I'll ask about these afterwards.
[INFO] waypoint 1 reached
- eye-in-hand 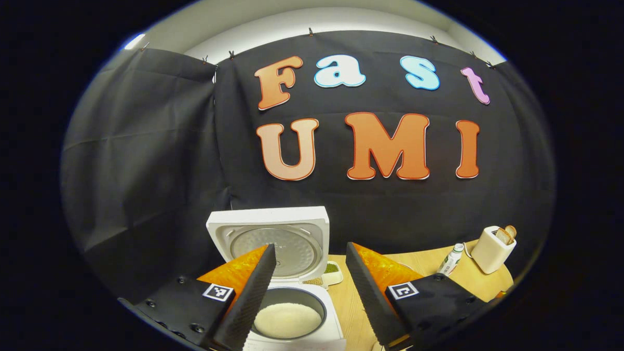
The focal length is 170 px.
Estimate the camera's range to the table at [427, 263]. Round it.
19 inches

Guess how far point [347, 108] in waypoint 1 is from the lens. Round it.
26 inches

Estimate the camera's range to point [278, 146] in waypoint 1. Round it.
32 inches

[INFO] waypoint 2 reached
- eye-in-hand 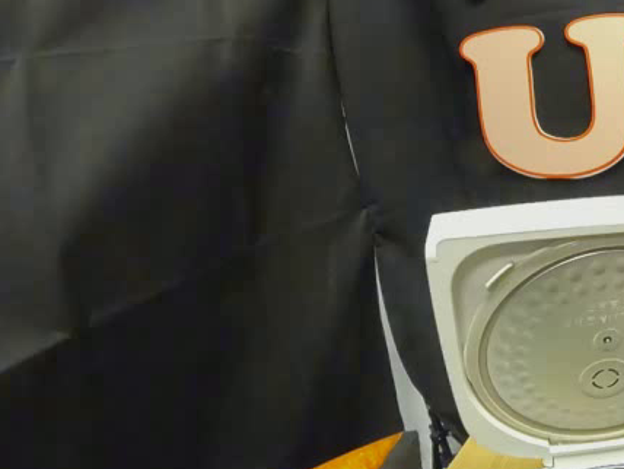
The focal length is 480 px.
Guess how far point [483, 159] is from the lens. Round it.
33 inches

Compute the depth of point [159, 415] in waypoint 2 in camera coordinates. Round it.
25 inches

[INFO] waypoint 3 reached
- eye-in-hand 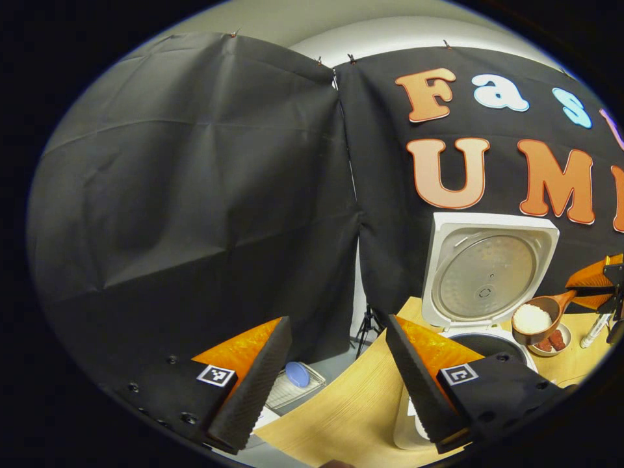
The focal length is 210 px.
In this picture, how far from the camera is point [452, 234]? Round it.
10 inches

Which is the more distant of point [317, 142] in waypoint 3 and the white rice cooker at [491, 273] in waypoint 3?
point [317, 142] in waypoint 3

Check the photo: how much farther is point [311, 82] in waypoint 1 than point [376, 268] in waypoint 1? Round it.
23 inches

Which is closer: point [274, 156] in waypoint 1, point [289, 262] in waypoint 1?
point [289, 262] in waypoint 1

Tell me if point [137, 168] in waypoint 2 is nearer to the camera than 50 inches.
yes

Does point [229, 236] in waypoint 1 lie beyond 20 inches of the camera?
no

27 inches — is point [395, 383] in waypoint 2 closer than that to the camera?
no

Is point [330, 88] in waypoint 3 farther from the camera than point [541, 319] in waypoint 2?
yes

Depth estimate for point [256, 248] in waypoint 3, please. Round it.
24 inches

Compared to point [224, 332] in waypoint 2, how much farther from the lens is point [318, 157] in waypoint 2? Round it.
8 inches

